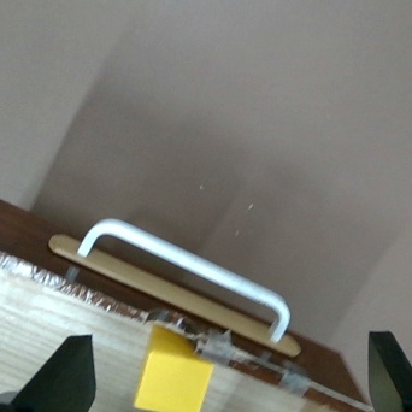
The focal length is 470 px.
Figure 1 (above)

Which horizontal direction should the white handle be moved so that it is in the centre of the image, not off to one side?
right
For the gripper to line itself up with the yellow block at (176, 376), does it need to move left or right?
left
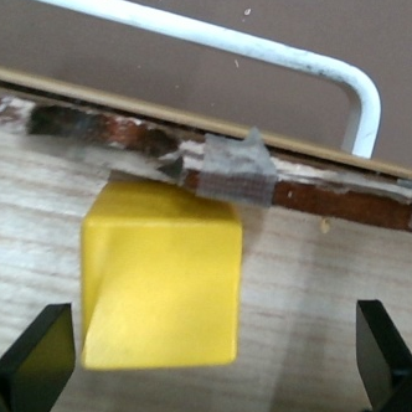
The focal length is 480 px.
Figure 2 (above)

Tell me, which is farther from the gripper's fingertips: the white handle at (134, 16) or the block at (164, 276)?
the white handle
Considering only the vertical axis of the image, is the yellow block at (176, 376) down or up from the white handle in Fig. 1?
down
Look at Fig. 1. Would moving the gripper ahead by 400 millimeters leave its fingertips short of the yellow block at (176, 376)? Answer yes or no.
no
